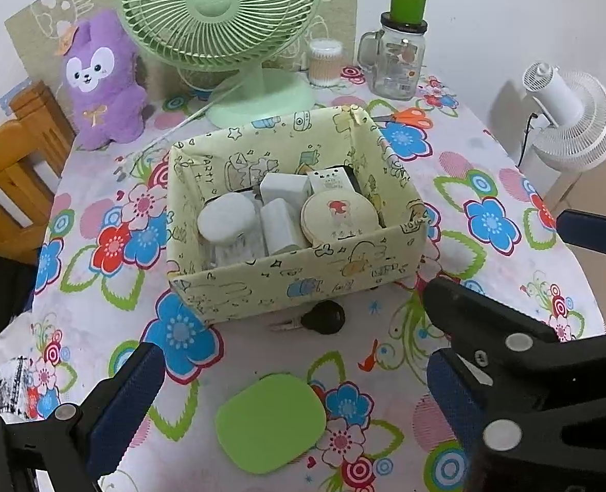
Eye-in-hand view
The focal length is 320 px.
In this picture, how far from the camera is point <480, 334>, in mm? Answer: 73mm
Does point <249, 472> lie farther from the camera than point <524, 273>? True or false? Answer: false
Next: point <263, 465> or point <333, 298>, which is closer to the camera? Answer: point <263, 465>
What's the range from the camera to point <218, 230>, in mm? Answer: 269mm
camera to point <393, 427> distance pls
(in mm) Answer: 229mm
